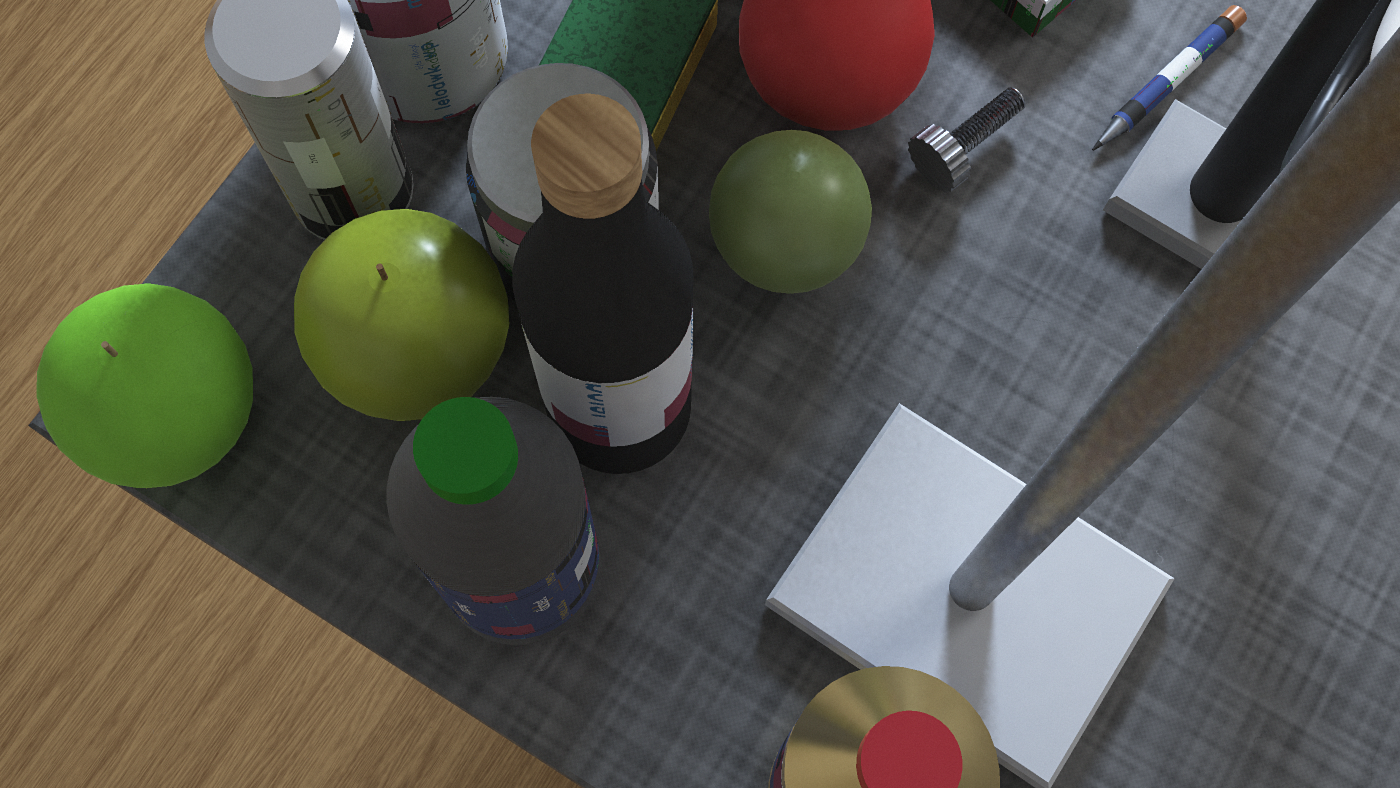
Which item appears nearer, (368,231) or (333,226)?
(368,231)

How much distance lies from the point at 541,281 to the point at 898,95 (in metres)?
0.223

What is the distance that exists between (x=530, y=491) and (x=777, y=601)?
0.153 meters

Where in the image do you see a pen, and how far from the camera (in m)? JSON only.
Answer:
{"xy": [1173, 74], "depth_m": 0.679}

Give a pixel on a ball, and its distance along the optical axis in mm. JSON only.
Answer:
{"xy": [790, 211], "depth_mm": 597}

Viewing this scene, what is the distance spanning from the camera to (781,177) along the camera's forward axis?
59.8 cm

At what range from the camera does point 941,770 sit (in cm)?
45.0

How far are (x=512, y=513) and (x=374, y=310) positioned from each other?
130mm

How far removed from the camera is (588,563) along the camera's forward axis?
564 millimetres

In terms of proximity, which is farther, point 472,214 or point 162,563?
point 162,563

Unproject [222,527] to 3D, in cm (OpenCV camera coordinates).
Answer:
(-19.3, 5.4, 61.9)

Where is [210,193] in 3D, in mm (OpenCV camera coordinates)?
(-484, -198, 1515)

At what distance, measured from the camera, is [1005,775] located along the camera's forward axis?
59.2cm

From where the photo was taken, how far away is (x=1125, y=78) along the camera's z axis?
2.261 ft

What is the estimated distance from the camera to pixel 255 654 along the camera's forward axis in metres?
1.371

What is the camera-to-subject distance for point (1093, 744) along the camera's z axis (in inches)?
23.45

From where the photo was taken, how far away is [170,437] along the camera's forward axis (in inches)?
22.46

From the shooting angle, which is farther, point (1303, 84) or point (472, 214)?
point (472, 214)

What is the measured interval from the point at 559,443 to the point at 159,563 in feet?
3.312
